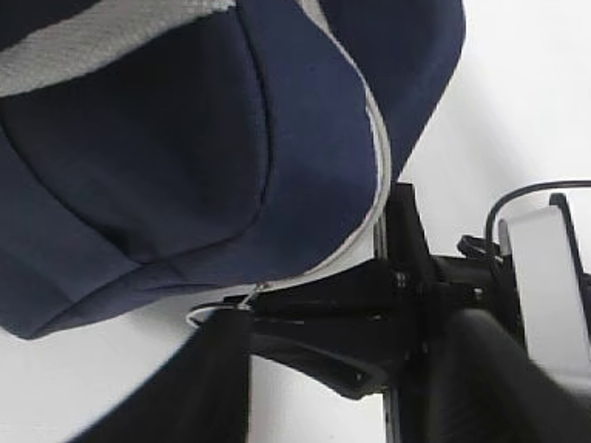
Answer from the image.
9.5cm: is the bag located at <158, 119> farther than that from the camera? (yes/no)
Yes
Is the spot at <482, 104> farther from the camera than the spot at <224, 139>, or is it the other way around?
spot at <482, 104>
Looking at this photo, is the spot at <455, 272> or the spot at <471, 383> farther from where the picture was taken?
spot at <455, 272>
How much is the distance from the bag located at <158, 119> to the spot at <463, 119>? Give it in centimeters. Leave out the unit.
39.0
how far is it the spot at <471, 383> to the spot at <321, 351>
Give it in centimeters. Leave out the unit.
17.7
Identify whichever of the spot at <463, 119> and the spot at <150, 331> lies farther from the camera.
spot at <463, 119>
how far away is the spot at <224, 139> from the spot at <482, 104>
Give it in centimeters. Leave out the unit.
42.1
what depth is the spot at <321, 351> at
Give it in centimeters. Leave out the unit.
27.7
